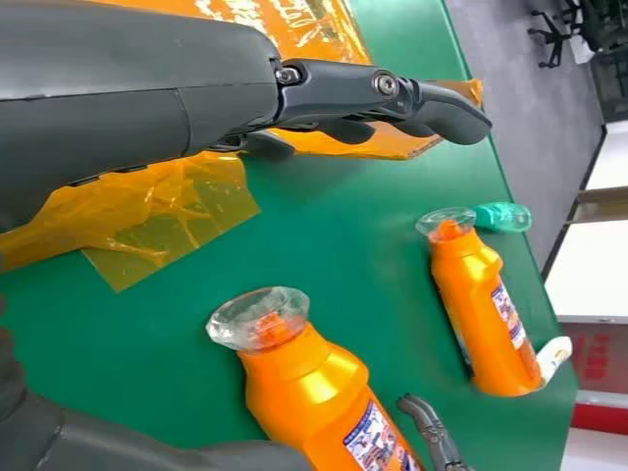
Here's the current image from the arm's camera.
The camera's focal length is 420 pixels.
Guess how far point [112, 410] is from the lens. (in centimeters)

24.3 cm.

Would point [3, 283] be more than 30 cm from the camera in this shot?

No.

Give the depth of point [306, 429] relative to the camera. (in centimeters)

26.3 cm.

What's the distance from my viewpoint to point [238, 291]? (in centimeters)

30.6 cm.

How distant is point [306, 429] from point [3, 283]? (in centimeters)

18.0 cm.

